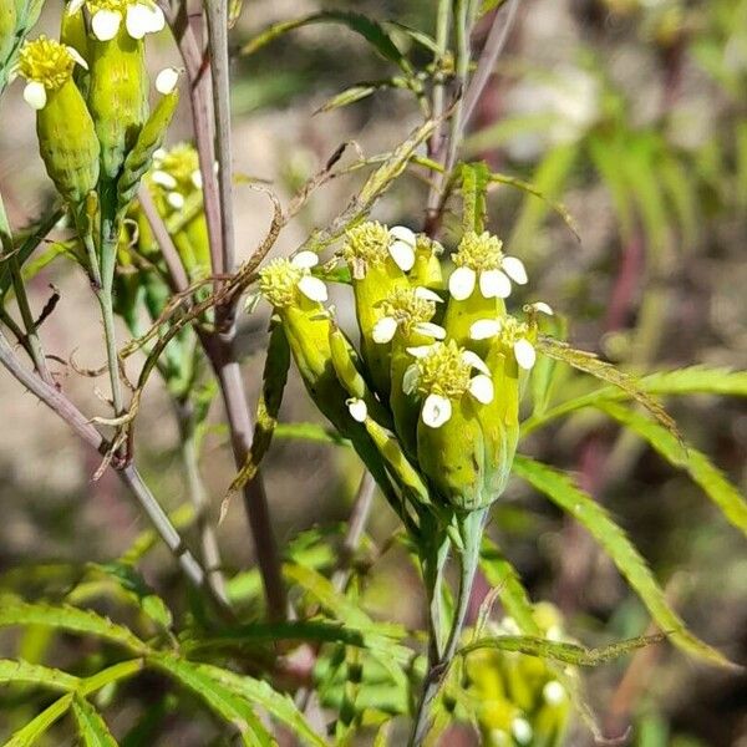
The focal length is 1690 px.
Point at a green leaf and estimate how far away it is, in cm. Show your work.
Location: (614, 550)
Edges: (522, 456), (721, 665)
Span in pixels = sqrt((721 - 522)**2 + (665 - 456)**2) = 289 px
Real span ~ 1.8 cm
Depth = focal length * real span / span in pixels = 1690 * 1.8 / 289 = 10.5 cm
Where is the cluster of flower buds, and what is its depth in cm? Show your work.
Location: (417, 356)
Edges: (342, 249), (504, 486)
Span in pixels = sqrt((504 - 342)**2 + (486 - 249)**2) = 287 px
Real span ~ 1.5 cm
Depth = focal length * real span / span in pixels = 1690 * 1.5 / 287 = 8.8 cm
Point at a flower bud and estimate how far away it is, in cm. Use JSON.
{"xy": [374, 286], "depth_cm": 9.0}
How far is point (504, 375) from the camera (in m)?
0.088
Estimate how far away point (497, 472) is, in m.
0.089
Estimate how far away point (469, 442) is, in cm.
8.7
